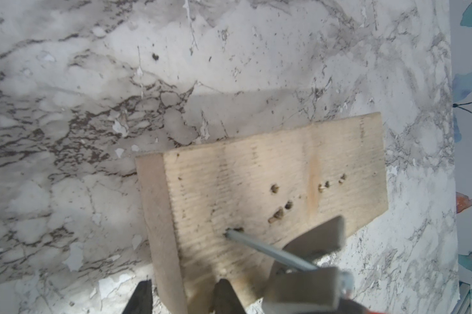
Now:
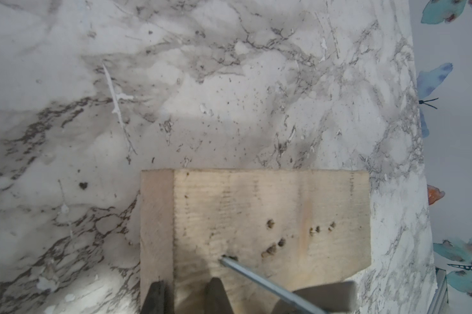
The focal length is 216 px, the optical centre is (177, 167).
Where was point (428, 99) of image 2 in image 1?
[462, 103]
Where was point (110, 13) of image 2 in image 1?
out of view
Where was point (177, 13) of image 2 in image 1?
out of view
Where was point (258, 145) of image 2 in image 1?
[296, 82]
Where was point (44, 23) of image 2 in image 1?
out of view
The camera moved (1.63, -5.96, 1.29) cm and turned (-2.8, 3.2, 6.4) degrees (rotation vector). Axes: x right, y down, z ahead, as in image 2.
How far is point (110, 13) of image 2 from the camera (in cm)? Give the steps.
In image 1: out of view, so can't triangulate
Depth by eye ≈ 9.1 cm
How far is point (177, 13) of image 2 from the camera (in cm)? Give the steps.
In image 1: out of view, so can't triangulate
Depth by eye ≈ 10.7 cm
